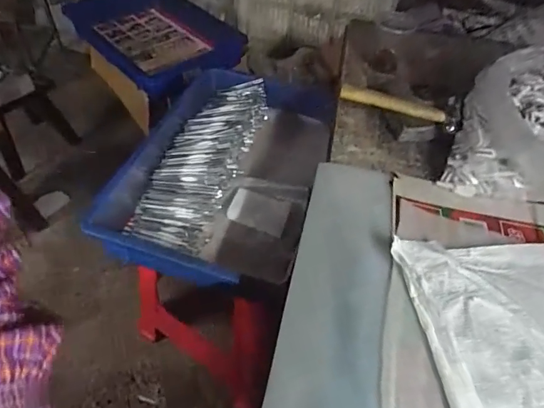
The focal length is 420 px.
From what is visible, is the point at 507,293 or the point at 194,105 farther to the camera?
the point at 194,105

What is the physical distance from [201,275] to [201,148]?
237 millimetres

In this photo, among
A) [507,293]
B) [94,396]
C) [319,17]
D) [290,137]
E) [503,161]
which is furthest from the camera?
[319,17]

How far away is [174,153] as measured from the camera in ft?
2.196

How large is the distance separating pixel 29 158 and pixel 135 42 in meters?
0.626

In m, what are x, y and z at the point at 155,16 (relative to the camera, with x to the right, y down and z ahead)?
(-0.327, -0.527, 1.171)

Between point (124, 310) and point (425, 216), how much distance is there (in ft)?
2.607

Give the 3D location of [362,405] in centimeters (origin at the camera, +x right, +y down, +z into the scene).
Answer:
(7.2, 16.0, 33.0)

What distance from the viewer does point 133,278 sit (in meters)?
1.066

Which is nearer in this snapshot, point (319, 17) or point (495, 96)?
point (495, 96)

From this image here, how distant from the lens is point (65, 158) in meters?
1.467

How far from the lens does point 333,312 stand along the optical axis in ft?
1.254

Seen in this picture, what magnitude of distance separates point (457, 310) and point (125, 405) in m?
0.784

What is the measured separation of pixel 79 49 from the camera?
1726 millimetres

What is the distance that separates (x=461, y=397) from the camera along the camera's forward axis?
33.2 centimetres

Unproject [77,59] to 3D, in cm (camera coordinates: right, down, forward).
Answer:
(-83.3, -61.7, 178.2)

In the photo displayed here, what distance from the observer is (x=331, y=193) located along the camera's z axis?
48.2 centimetres

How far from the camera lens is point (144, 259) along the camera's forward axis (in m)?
0.540

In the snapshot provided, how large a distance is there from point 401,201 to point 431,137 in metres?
0.129

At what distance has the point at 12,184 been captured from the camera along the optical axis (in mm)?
1204

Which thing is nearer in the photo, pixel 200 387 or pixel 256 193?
pixel 256 193

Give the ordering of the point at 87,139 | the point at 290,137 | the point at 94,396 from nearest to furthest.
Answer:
the point at 290,137 → the point at 94,396 → the point at 87,139

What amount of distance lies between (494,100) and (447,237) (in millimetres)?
182
